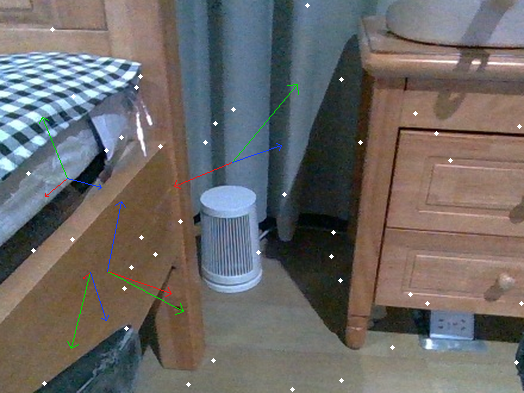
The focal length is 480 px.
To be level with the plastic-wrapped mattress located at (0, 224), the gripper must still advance 0.200m.
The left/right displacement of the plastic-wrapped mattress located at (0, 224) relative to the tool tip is 0.199m to the left.
